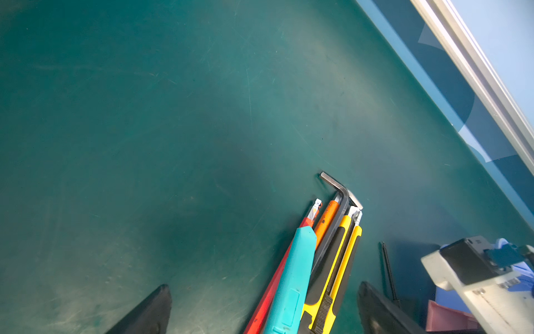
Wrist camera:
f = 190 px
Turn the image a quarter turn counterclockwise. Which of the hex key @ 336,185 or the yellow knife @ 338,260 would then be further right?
The yellow knife
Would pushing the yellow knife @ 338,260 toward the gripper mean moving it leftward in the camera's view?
Yes
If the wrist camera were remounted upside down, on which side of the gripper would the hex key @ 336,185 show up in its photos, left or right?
Left
